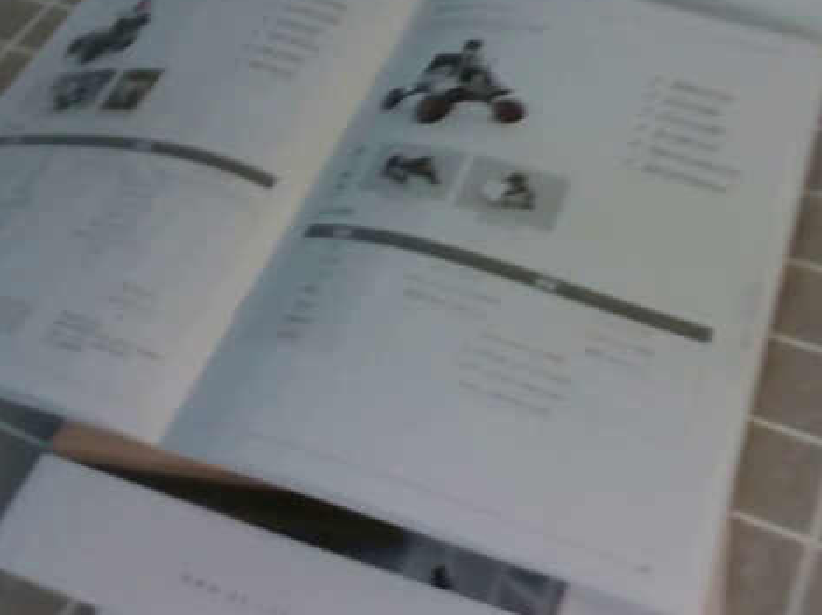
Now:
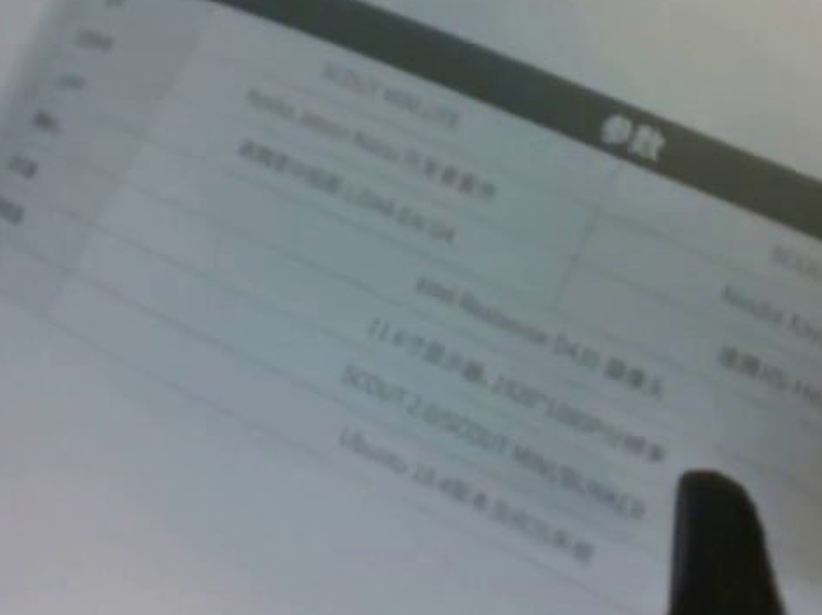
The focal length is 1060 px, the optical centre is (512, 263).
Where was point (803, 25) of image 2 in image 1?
[596, 244]
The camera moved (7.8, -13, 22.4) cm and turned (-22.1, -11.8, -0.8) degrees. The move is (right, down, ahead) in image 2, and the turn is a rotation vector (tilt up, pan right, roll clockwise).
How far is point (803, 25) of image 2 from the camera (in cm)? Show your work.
In image 1: (596, 244)
Lens distortion: small
Without the rotation = (596, 244) rotated by (22.1, 11.8, 0.8) degrees = (847, -198)
Parallax in y = -198 - 25 = -223 px
Pixels from centre = -198 - 263 = -461 px
Depth = (focal length * move down - pixels from centre * move ahead) / parallax = (1060 * (-13) - (-461) * 22.4) / (-223) = (-13780 - (-10326.4)) / (-223) = -3453.6 / (-223) = 15.5 cm
